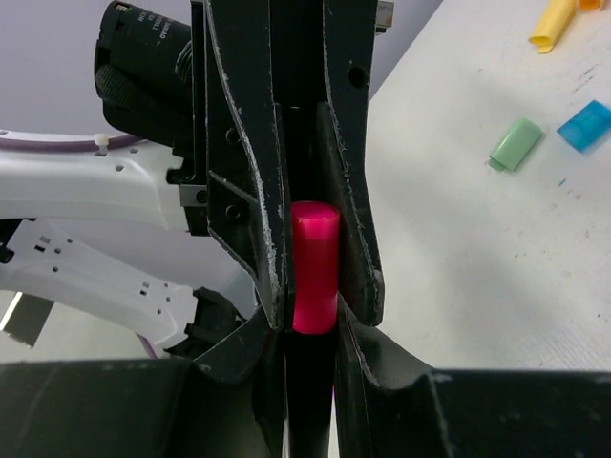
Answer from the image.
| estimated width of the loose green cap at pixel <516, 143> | 0.024 m. |
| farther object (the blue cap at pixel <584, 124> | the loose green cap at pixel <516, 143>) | The loose green cap. |
